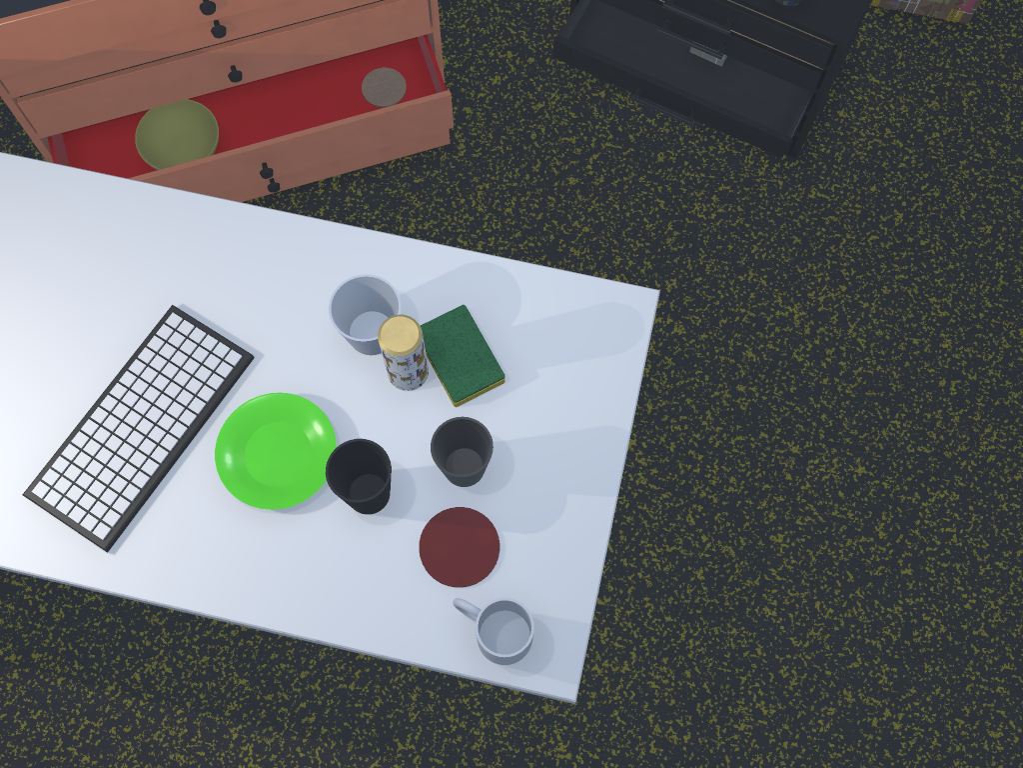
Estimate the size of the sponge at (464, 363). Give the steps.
Actual size ~ 11.8 cm
Opposite edges: (439, 316), (481, 394)
Apparent size = sqrt((481 - 439)**2 + (394 - 316)**2) = 89 px
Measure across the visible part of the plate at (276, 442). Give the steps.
Actual size ~ 14.9 cm
Opposite edges: (257, 507), (291, 394)
Apparent size = sqrt((291 - 257)**2 + (507 - 394)**2) = 118 px
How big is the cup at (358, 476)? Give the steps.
Actual size ~ 8.4 cm
Opposite edges: (358, 439), (358, 511)
Apparent size = 511 - 439 = 72 px
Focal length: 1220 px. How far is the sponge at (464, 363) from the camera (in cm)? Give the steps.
Depth = focal length * actual size / apparent size = 1220 * 11.8 / 89 = 161.8 cm
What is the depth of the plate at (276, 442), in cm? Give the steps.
Depth = focal length * actual size / apparent size = 1220 * 14.9 / 118 = 154.1 cm
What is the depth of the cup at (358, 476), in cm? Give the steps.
Depth = focal length * actual size / apparent size = 1220 * 8.4 / 72 = 142.3 cm
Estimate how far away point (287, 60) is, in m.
2.390
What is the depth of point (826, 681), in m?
2.336
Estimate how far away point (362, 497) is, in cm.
151.2
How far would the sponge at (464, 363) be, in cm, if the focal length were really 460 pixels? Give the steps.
Depth = focal length * actual size / apparent size = 460 * 11.8 / 89 = 61.0 cm
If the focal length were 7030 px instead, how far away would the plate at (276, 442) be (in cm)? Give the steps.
Depth = focal length * actual size / apparent size = 7030 * 14.9 / 118 = 887.7 cm
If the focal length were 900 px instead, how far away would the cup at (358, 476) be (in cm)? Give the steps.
Depth = focal length * actual size / apparent size = 900 * 8.4 / 72 = 105.0 cm
